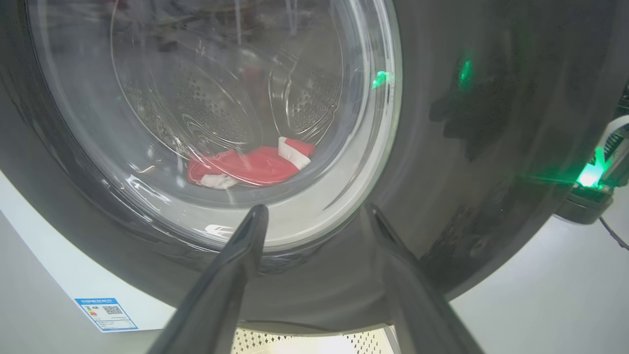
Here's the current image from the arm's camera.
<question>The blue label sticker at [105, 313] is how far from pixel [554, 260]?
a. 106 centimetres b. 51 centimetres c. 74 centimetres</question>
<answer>a.</answer>
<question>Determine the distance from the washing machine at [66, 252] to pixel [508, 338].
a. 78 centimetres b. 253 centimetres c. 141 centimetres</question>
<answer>a.</answer>
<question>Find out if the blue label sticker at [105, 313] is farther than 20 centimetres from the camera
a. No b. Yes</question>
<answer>b.</answer>
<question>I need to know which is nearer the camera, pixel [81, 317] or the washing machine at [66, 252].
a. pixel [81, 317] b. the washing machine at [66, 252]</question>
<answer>b.</answer>
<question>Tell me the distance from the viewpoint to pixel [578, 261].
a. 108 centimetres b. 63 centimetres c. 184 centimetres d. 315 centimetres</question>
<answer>b.</answer>
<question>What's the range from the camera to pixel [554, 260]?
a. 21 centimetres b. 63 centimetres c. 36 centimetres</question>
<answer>b.</answer>
